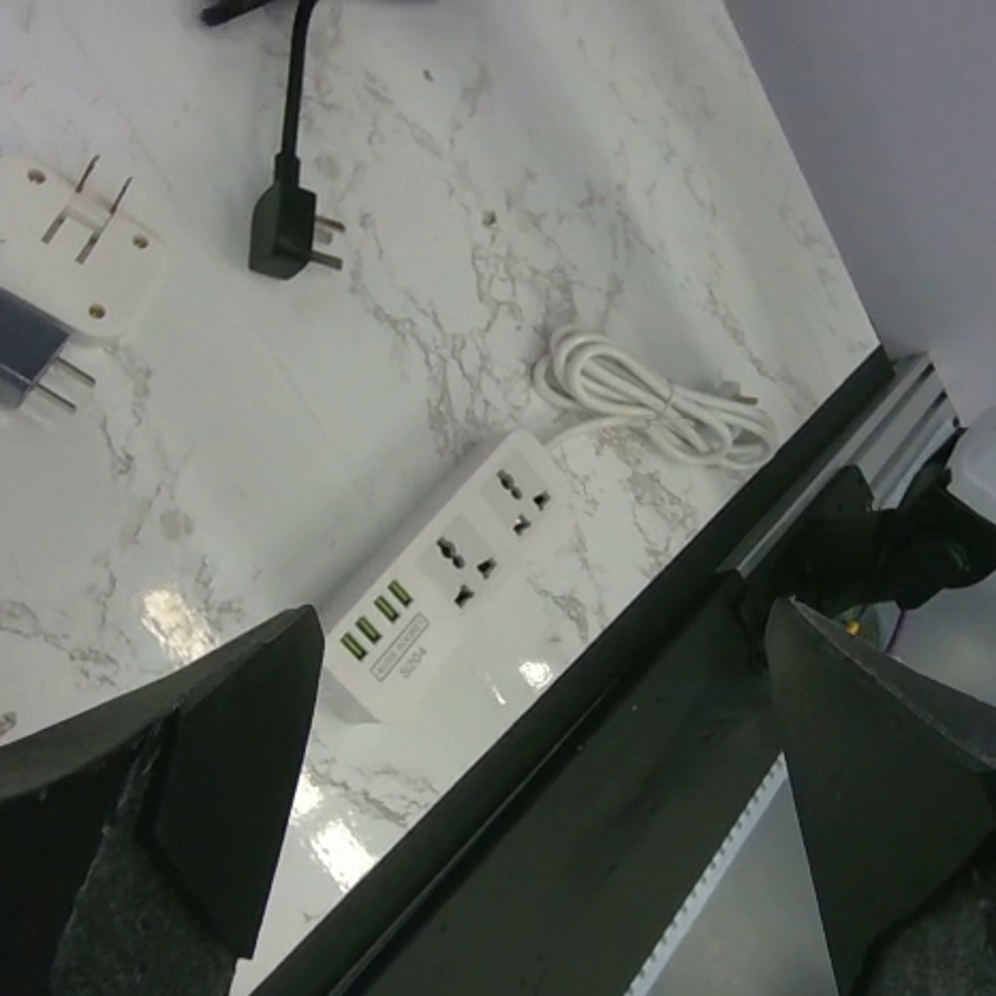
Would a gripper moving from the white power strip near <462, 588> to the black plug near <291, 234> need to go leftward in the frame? yes
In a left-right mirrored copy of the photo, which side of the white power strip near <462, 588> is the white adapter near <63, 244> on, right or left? right
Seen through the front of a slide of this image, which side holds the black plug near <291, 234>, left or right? left
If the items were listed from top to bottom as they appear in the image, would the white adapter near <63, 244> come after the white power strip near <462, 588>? no
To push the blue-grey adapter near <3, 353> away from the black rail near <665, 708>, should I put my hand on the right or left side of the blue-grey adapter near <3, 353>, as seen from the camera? right
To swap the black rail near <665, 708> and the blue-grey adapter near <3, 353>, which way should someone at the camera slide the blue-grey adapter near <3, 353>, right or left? right
